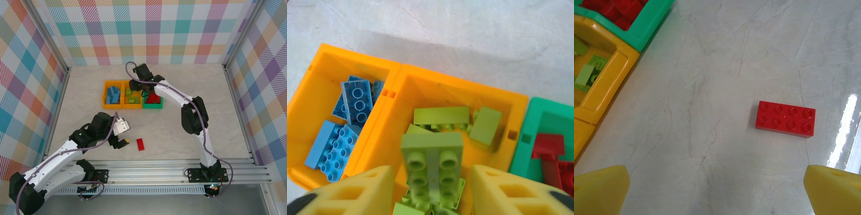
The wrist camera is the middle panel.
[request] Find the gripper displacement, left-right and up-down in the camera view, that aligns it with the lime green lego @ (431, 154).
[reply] Shift it 0.0 cm to the right and 1.1 cm up.
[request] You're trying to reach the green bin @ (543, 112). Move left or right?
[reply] That's right.
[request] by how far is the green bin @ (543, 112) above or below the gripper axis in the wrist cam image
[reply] Should be 0.9 cm up.
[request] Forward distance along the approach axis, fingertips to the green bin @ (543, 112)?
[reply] Approximately 5.3 cm.
